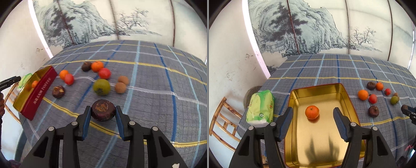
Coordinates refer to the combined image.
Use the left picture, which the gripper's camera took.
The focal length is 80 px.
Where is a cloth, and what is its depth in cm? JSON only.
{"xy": [155, 80], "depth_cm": 17.6}
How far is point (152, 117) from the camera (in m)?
0.118
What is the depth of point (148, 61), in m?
0.243
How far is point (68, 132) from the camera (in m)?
0.062
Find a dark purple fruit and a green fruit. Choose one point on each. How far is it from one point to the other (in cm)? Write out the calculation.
Dark purple fruit: pixel (102, 111), depth ≈ 10.7 cm
Green fruit: pixel (101, 87), depth ≈ 16.0 cm
Gap across the image ≈ 3.5 cm
Depth gap = 16.0 - 10.7 = 5.3 cm
Total distance = sqrt(gap across the image^2 + depth gap^2) = sqrt(3.5^2 + 5.3^2) = 6.4 cm
